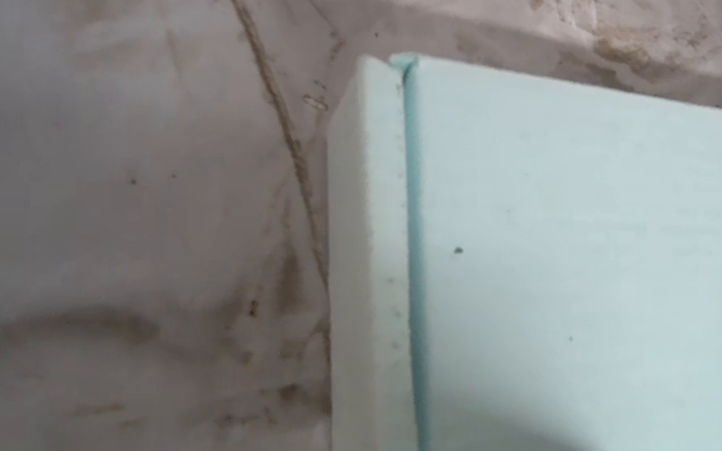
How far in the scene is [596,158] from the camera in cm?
10.2

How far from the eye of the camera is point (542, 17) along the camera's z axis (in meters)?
0.153

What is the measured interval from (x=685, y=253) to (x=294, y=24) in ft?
0.326

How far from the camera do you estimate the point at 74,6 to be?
12.0cm

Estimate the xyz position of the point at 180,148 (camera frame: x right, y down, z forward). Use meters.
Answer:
(-0.034, -0.014, 0.121)

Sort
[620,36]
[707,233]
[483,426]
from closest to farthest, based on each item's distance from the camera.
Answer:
1. [483,426]
2. [707,233]
3. [620,36]

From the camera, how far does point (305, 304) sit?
0.123m

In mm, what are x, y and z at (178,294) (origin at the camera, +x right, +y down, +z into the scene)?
(-33, 13, 117)

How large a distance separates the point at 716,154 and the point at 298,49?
10.0 cm

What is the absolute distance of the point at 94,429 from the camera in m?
0.110

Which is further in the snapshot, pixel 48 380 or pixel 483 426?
pixel 48 380

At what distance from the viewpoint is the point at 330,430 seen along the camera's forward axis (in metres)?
0.120

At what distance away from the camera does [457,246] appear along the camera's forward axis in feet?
0.295

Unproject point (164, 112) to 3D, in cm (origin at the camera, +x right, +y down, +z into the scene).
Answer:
(-3.7, -2.1, 12.1)

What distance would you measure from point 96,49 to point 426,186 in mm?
72

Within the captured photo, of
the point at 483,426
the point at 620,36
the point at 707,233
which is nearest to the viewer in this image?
the point at 483,426

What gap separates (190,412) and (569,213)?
0.265 ft

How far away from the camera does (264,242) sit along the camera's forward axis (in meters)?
0.123

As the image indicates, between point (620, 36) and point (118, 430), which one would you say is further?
point (620, 36)

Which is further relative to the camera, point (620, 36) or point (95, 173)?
point (620, 36)

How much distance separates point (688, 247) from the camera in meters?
0.105

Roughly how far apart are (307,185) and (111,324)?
0.144 feet

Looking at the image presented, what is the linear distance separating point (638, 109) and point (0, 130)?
0.399ft
